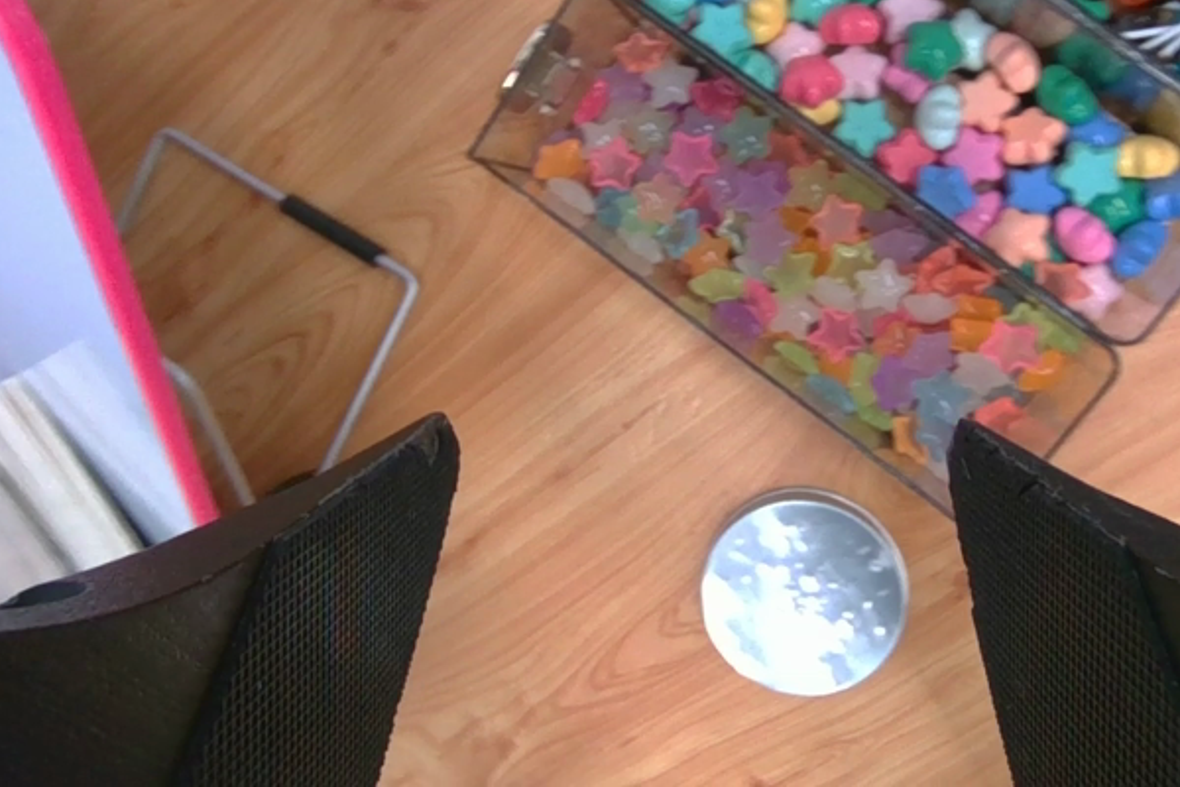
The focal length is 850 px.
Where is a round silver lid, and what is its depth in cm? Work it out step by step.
Location: (805, 593)
Edges: (789, 695), (819, 489)
Size in the image = √((819 - 789)² + (695 - 489)²) = 208 px
Actual size ≈ 8.8 cm
Distance = focal length × actual size / size in the image = 850 × 8.8 / 208 = 36.0 cm
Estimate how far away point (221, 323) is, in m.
0.40
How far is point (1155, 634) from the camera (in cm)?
7.9
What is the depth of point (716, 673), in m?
0.37
